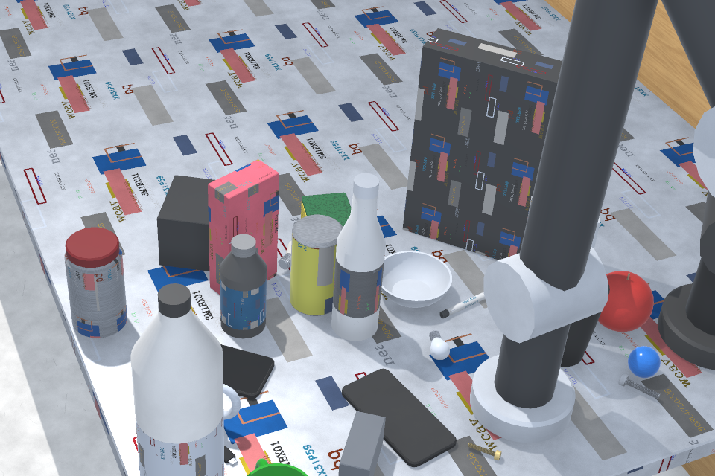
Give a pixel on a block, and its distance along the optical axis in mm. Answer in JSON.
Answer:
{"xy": [363, 445], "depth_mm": 1312}

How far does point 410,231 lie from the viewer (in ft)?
5.542

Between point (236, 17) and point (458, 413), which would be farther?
point (236, 17)

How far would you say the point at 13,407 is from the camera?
2209 millimetres

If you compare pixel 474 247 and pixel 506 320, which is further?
pixel 474 247

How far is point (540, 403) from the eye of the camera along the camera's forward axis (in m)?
1.387

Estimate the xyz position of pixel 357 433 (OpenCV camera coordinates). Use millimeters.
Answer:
(0, 219, 1326)

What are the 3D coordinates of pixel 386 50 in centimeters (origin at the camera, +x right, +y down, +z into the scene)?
(5.1, -33.0, 208.8)

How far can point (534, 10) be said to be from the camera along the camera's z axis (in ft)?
7.362

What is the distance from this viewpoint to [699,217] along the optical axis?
176.1cm

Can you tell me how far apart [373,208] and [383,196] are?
0.354 m

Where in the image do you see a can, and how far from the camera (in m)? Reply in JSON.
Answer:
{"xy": [313, 264], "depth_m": 1.480}

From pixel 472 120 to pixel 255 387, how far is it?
0.445 m

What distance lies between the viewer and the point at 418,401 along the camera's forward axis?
142.2 cm

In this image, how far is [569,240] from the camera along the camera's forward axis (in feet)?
4.022

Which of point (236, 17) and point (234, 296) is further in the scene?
point (236, 17)

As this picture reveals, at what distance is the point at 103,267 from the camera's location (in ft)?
4.640

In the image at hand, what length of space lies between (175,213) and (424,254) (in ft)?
1.104

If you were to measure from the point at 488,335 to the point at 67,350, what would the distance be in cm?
109.7
